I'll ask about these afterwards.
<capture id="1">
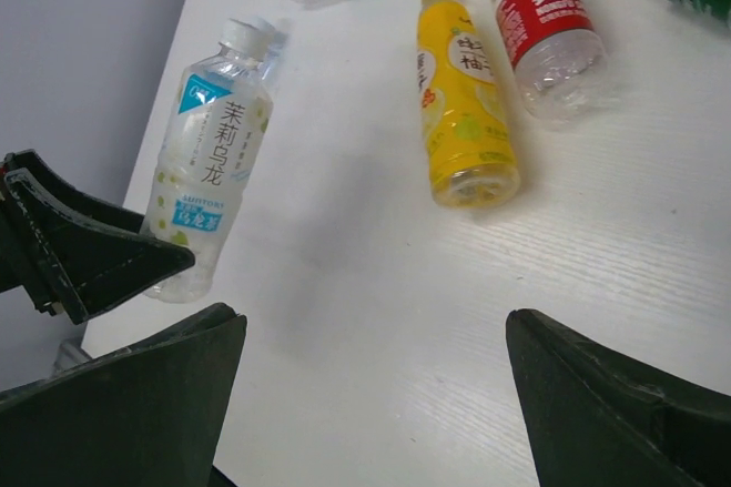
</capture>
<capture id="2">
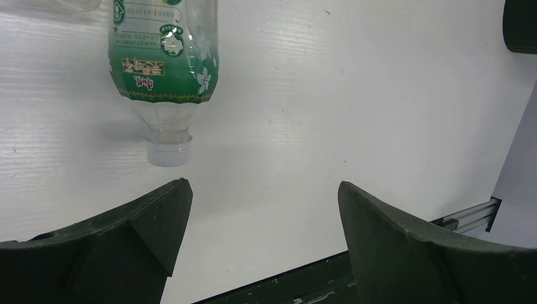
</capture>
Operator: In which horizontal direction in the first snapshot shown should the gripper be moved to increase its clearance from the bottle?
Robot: right
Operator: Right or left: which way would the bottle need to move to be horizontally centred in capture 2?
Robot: right
